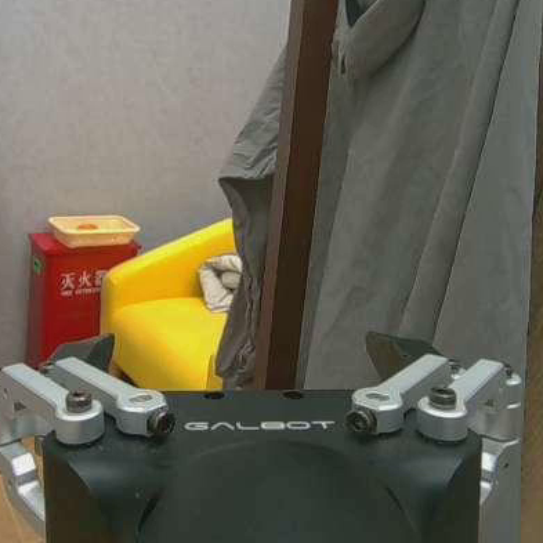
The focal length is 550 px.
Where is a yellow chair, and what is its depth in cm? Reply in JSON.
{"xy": [163, 329], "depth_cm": 175.0}
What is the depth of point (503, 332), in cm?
35.5
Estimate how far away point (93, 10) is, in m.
1.938
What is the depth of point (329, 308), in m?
0.516
